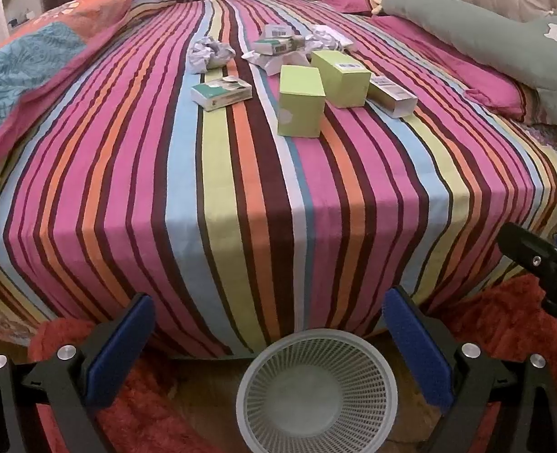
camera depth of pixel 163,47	52.7 cm
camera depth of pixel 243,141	29.8 cm
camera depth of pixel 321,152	29.1 cm
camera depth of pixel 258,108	34.2 cm
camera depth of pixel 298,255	28.1 cm
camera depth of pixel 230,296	31.1 cm
